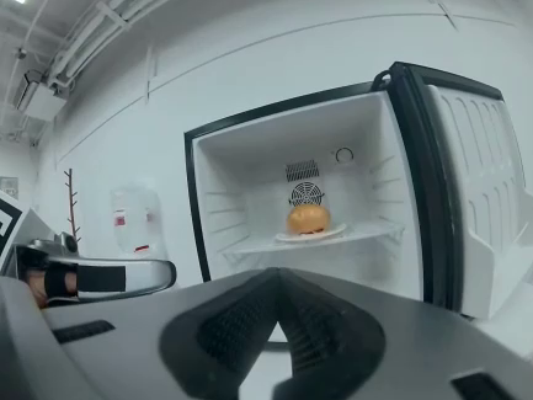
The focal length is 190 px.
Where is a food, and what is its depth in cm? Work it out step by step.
Position in the image: (305, 219)
Edges: (287, 219), (329, 219)
Size in the image = 329 - 287 = 42 px
Actual size ~ 8.7 cm
Distance = focal length * actual size / size in the image = 190 * 8.7 / 42 = 39.4 cm
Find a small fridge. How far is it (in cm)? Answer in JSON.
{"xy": [410, 155], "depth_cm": 25.9}
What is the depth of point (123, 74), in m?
1.493
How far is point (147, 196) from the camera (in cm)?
114.7
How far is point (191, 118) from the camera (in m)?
1.196
